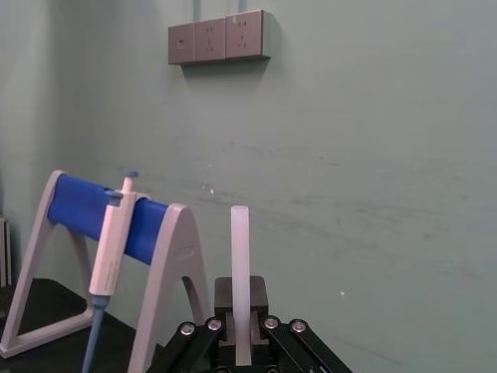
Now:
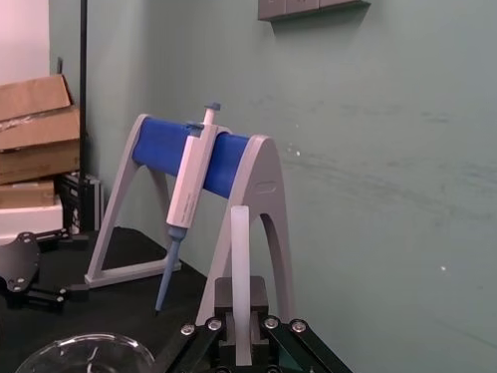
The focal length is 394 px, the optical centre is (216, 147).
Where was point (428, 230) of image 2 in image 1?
[328, 260]
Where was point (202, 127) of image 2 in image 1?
[121, 196]
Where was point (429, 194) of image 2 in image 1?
[327, 229]
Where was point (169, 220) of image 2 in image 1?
[92, 290]
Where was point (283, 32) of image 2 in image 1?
[193, 76]
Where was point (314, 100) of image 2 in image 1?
[224, 142]
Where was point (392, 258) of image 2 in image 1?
[300, 287]
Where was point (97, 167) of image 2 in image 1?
[1, 202]
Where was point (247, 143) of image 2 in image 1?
[165, 211]
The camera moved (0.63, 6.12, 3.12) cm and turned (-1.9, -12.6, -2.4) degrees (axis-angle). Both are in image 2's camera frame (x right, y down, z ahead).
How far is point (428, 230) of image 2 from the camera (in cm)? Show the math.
In image 1: (328, 260)
Lens distortion: small
With the camera's turn undone = (328, 260) rotated by (1.9, 12.6, 2.4) degrees = (423, 262)
Parallax in y = 262 - 230 = 32 px
Pixels from centre = 262 - 147 = 115 px
Depth = (focal length * move down - pixels from centre * move ahead) / parallax = (394 * 6.12 - 115 * 3.12) / 32 = (2411.28 - 358.8) / 32 = 2052.48 / 32 = 64.1 cm
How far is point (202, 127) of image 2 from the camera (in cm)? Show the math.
In image 1: (121, 196)
Lens distortion: small
With the camera's turn undone = (121, 196) rotated by (1.9, 12.6, 2.4) degrees = (208, 179)
Parallax in y = 179 - 127 = 52 px
Pixels from centre = 179 - 147 = 32 px
Depth = (focal length * move down - pixels from centre * move ahead) / parallax = (394 * 6.12 - 32 * 3.12) / 52 = (2411.28 - 99.84) / 52 = 2311.44 / 52 = 44.5 cm
